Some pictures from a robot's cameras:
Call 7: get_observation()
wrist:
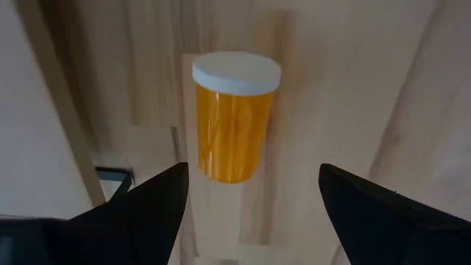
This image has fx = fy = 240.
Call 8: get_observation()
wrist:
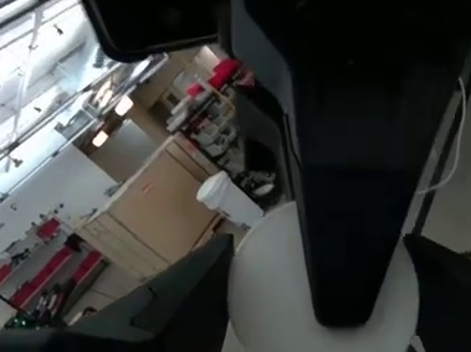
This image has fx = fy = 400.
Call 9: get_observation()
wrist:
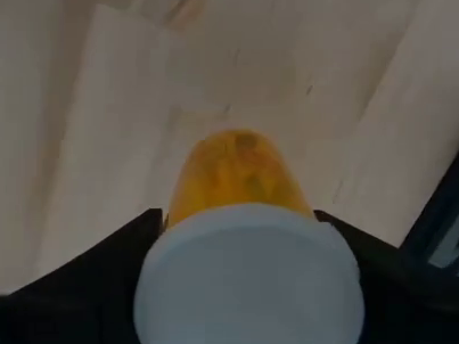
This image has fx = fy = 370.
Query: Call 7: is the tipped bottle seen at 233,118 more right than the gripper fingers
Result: no
